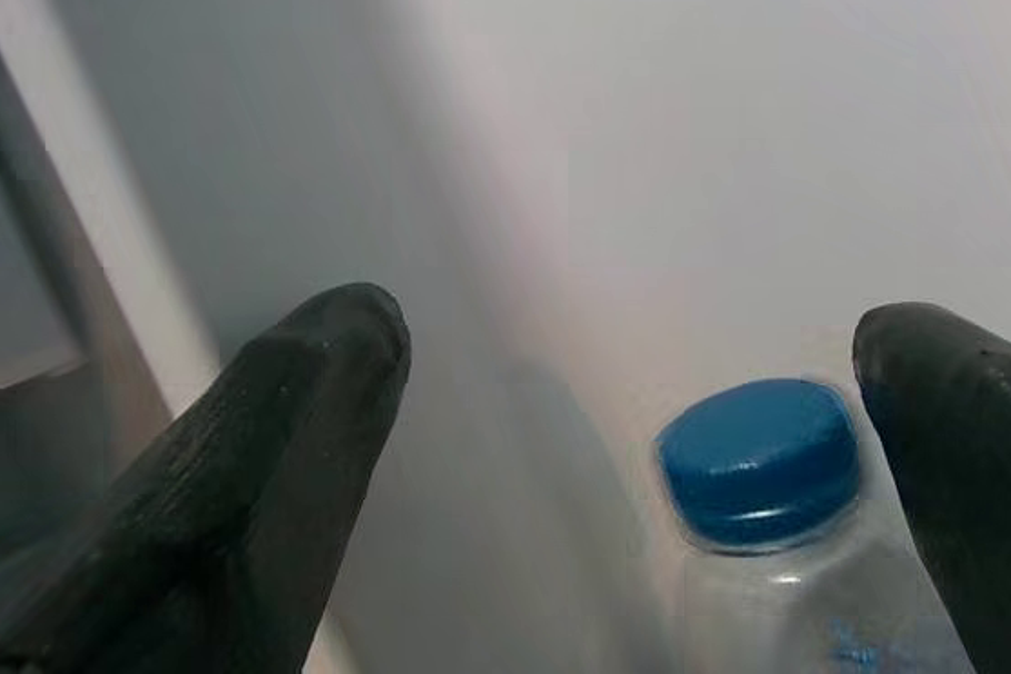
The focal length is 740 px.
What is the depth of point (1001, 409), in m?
0.07
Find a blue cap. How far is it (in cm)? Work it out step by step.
Location: (761, 460)
Edge pixels: (670, 498), (856, 436)
Apparent span = √((856 - 670)² + (498 - 436)²) = 196 px
True span ≈ 2.6 cm
Distance = focal length · true span / apparent span = 740 · 2.6 / 196 = 9.8 cm
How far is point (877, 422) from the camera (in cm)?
9.4
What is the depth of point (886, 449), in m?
0.09
